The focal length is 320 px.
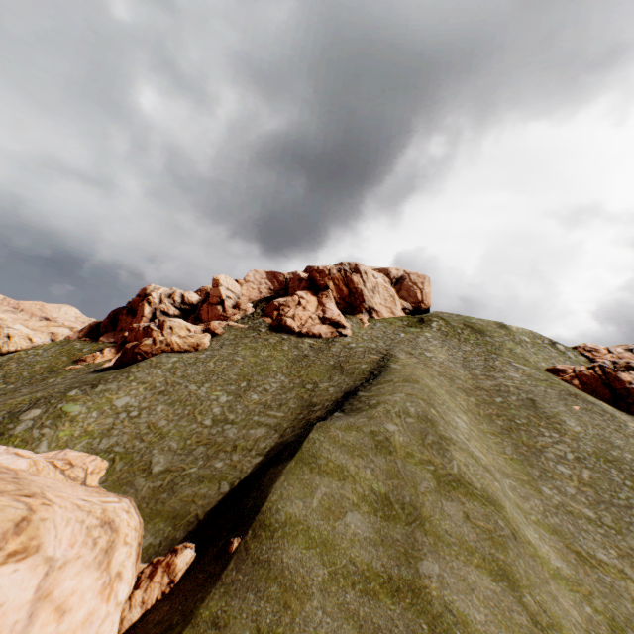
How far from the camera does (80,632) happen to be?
29.5 feet

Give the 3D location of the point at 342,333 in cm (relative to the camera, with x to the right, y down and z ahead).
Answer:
(387, 251, 4862)

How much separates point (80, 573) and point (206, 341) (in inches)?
1343

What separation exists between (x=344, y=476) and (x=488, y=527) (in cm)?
624

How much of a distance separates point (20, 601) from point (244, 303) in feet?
175

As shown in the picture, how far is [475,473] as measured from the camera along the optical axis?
1614 cm

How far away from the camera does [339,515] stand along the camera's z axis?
40.5ft

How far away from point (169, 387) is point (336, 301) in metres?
32.1

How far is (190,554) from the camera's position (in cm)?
1192

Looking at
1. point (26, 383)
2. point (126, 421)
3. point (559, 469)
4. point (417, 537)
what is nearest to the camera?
point (417, 537)

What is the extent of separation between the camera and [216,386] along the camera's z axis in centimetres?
3309

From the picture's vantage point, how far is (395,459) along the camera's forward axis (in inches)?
623

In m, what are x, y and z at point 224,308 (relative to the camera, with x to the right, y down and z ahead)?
(-16.26, -1.48, 55.66)

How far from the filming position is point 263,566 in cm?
1023

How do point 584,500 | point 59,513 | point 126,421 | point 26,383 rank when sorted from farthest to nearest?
point 26,383
point 126,421
point 584,500
point 59,513

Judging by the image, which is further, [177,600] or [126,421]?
[126,421]

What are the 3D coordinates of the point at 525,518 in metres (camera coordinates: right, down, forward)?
(10.37, 10.03, 15.77)

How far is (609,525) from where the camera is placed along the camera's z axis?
677 inches

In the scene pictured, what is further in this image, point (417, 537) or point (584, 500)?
point (584, 500)

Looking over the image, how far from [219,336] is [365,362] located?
22.1 metres

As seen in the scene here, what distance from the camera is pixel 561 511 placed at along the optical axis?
17375 mm

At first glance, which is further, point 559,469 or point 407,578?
point 559,469

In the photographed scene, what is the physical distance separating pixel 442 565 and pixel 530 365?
41.6 m
